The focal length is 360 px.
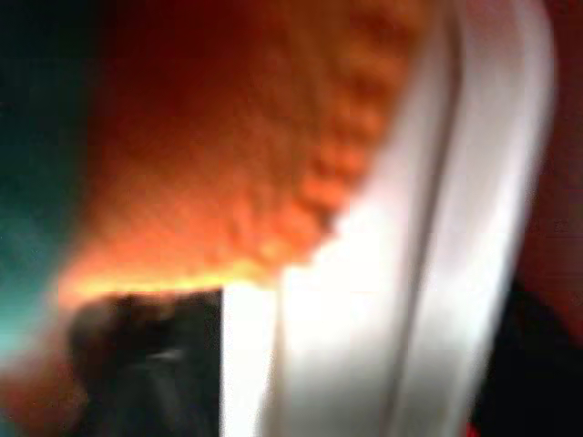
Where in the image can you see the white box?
(429, 274)

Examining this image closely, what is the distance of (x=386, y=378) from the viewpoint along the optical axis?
6.3cm

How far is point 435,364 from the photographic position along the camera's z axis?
2.39 inches

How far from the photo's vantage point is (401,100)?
67 millimetres

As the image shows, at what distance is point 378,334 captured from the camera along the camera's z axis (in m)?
0.063

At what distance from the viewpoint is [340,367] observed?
0.064 metres

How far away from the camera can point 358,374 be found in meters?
0.063

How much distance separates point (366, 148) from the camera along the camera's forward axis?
0.070 meters

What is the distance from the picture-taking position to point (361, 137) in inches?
2.78

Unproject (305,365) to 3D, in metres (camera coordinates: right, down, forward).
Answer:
(0.003, 0.026, 0.064)

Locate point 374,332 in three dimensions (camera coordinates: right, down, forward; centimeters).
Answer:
(1.5, 2.0, 6.3)
